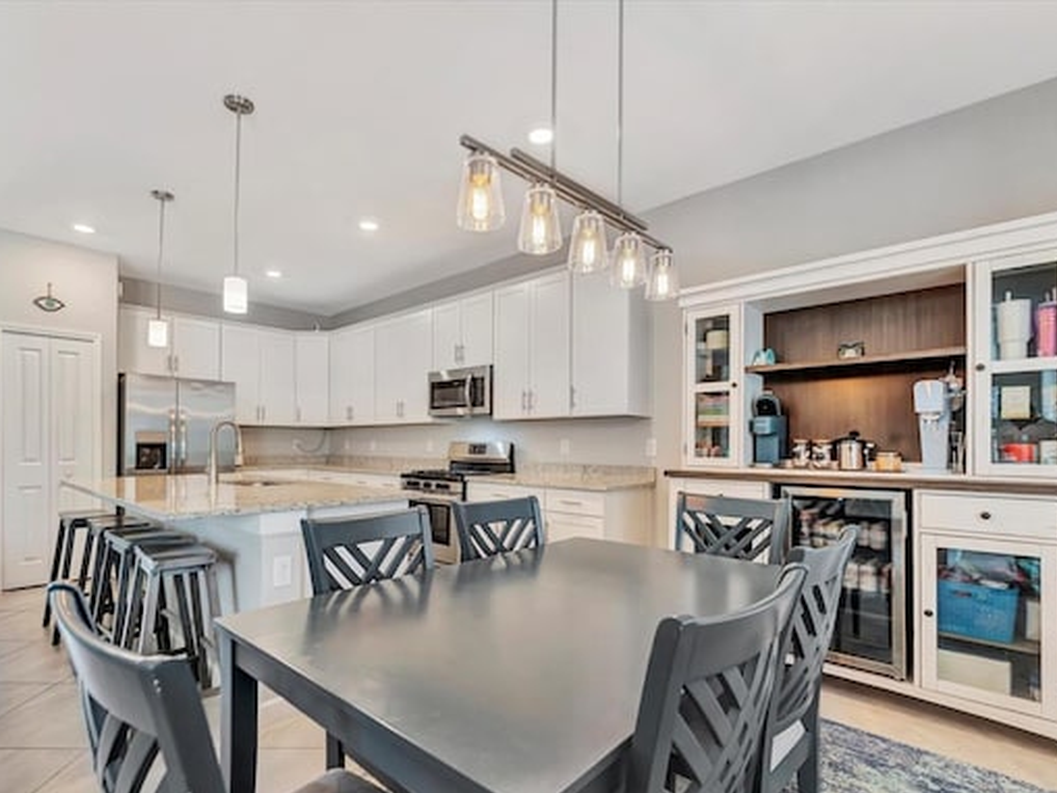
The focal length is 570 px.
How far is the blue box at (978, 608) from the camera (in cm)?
238.2
